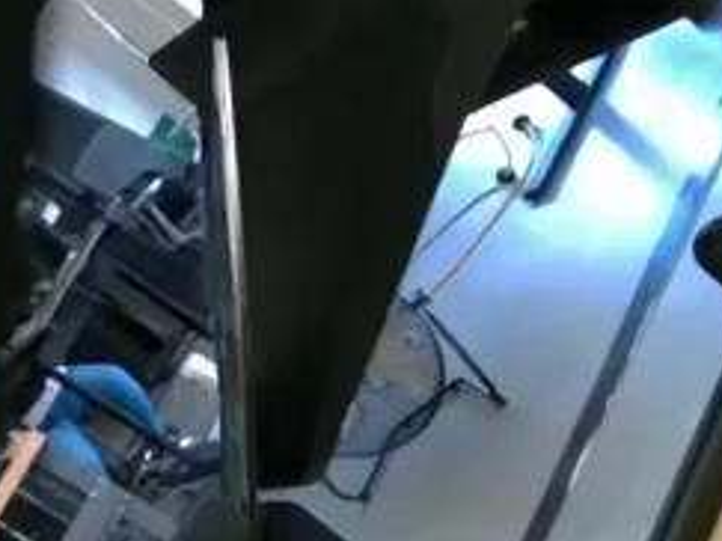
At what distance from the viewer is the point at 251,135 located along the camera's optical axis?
0.135 m

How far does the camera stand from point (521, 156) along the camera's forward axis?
367.0cm

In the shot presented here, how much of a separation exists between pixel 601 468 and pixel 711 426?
1714 millimetres

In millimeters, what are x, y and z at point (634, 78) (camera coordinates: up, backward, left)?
(593, -3365, -832)

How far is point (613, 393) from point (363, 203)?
235.5cm

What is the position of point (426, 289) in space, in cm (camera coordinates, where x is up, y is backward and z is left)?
(-7.7, -362.0, -21.7)

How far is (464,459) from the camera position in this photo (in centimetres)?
267.9

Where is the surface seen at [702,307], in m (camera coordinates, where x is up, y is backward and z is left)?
(-0.093, -2.359, -0.744)

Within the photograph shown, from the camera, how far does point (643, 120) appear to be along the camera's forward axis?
3.151 m

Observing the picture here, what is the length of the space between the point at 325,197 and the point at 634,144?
10.163ft

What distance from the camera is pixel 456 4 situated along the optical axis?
0.122 metres

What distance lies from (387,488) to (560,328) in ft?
2.233

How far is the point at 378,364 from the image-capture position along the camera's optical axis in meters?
2.937

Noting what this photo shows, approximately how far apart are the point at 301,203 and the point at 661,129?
305.3 centimetres

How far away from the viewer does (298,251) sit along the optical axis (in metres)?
0.125

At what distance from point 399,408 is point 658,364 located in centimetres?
83.6

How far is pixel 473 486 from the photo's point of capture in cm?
257.8

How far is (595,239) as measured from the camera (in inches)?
114.51
